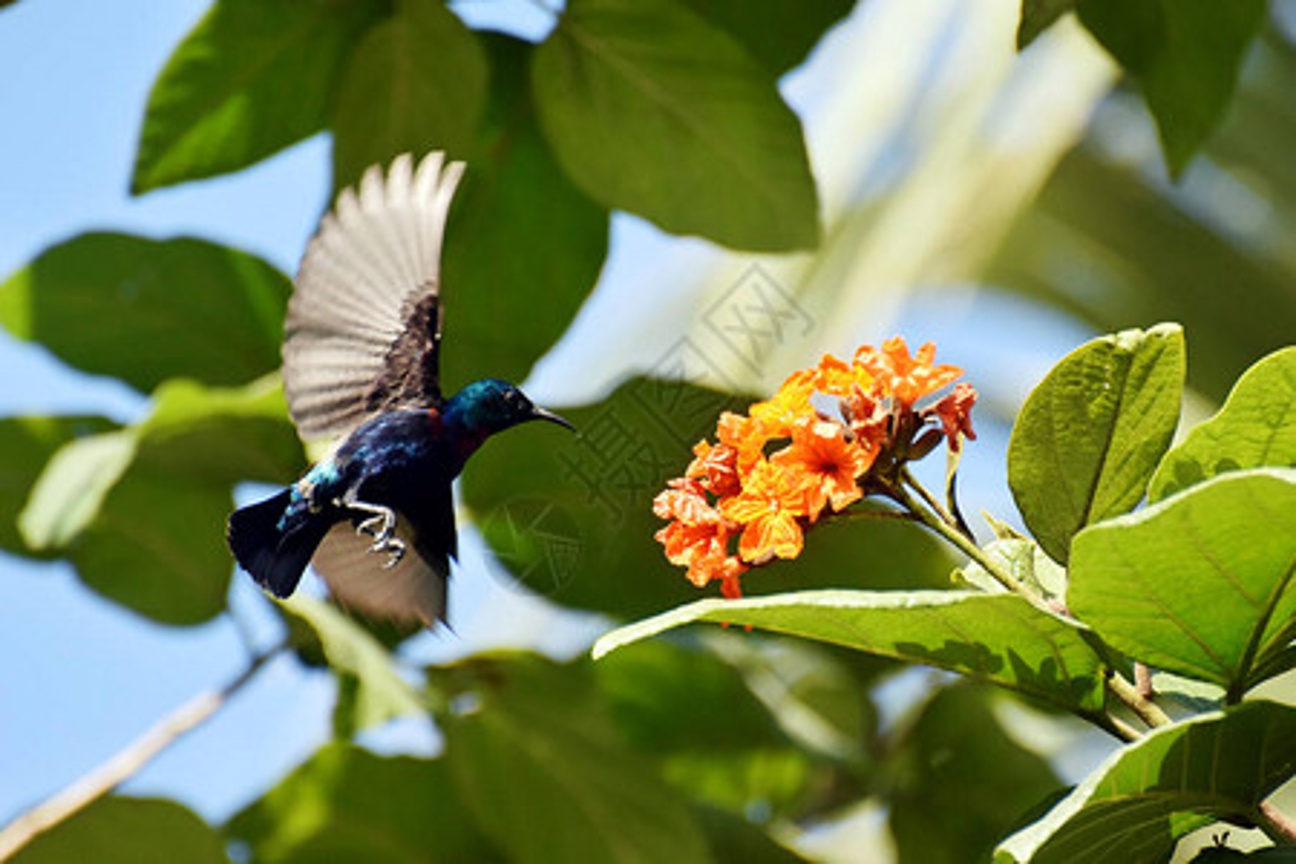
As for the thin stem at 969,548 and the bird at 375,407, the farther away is the bird.
